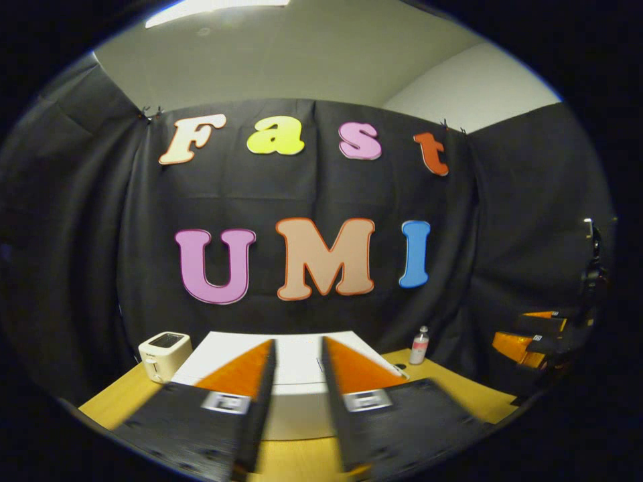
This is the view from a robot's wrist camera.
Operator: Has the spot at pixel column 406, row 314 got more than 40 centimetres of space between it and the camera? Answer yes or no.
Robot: yes
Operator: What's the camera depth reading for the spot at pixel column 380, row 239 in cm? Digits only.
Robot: 79.6
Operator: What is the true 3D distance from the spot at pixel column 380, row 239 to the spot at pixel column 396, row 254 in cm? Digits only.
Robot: 9.5
